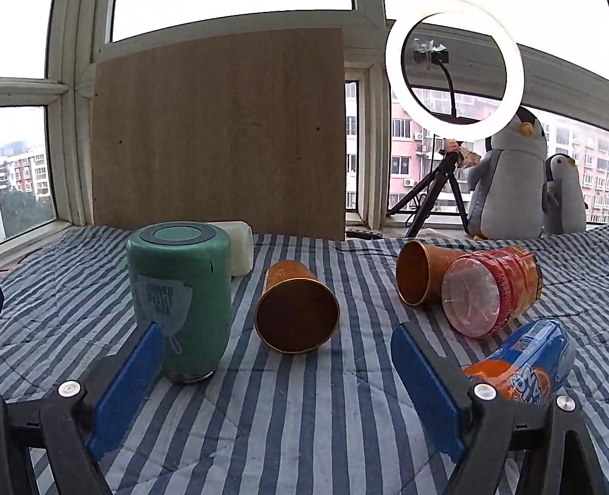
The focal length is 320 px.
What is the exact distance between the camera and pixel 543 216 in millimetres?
556

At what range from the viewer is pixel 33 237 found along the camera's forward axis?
533 millimetres

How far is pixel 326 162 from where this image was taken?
0.557 meters

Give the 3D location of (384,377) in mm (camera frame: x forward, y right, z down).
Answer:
(244, 68, 108)

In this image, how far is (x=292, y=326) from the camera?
28.4 cm

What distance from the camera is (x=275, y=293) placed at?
26.8cm

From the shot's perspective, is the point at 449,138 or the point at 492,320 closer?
the point at 492,320

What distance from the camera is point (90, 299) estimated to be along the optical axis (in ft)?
1.100

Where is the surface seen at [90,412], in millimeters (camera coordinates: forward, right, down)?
(59, -52, 42)

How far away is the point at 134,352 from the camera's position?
0.086 metres

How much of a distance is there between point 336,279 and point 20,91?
745mm

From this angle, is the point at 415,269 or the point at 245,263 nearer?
the point at 415,269

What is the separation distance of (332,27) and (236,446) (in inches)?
26.24

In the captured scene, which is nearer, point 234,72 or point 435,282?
point 435,282

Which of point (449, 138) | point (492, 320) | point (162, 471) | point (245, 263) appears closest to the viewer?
point (162, 471)

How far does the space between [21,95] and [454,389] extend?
2.728 ft

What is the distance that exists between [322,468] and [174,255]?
16.3 cm

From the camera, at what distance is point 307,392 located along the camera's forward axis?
0.229 metres

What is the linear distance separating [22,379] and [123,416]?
0.244 m

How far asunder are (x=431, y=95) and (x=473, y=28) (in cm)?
21.5

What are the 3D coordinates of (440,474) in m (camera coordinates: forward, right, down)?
(0.149, 0.089, 0.142)

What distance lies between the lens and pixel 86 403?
6.0cm

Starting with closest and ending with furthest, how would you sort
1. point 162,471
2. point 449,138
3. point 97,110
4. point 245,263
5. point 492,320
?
point 162,471, point 492,320, point 245,263, point 449,138, point 97,110
